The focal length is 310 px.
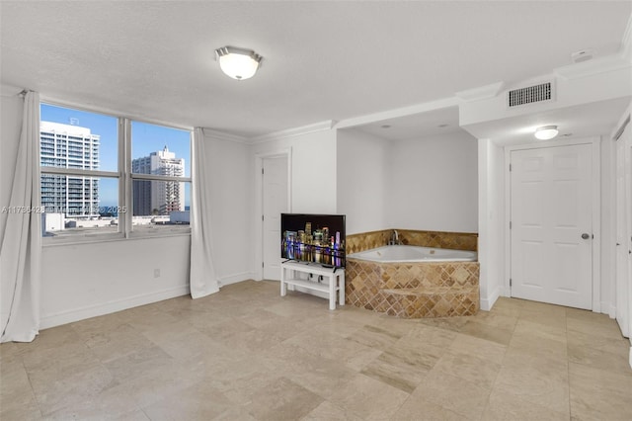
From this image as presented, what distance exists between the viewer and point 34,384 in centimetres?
230

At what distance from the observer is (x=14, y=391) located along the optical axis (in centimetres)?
222

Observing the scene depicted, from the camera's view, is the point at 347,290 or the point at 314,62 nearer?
the point at 314,62

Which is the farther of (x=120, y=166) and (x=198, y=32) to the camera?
(x=120, y=166)

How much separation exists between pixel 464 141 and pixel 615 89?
2.22m

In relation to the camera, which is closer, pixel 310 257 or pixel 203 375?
pixel 203 375

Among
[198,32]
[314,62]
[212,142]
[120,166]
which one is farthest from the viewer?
[212,142]

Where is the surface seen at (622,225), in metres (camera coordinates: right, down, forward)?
(3.15, 0.16, 3.17)

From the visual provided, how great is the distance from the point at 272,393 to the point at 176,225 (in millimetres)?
3199

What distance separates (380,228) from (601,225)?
9.06 ft

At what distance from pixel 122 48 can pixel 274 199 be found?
323 centimetres

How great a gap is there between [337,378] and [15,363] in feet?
8.96

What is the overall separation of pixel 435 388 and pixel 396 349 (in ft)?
2.02

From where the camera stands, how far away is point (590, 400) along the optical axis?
81.7 inches

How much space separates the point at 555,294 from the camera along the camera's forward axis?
3979 millimetres

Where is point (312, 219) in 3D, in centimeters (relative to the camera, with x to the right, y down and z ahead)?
(-5, 13, 423)

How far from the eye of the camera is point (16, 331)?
3.07m

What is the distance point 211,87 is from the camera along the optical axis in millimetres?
3096

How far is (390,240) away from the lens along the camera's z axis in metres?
5.25

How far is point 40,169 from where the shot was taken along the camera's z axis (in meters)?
3.37

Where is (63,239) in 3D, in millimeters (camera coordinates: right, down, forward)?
(-2875, 332, 3510)

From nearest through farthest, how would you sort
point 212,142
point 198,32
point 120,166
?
1. point 198,32
2. point 120,166
3. point 212,142

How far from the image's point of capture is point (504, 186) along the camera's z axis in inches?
170
